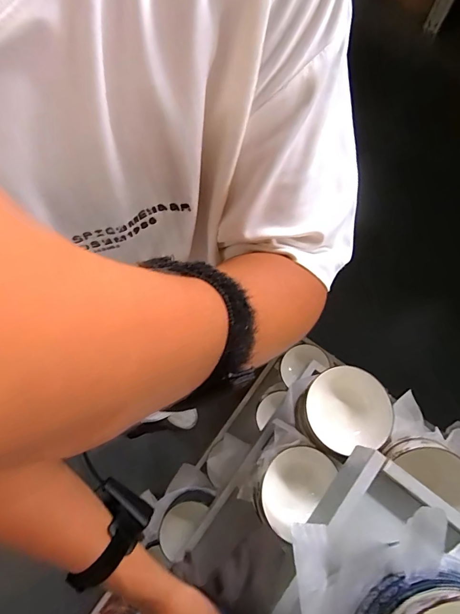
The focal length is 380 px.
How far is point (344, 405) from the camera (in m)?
0.668
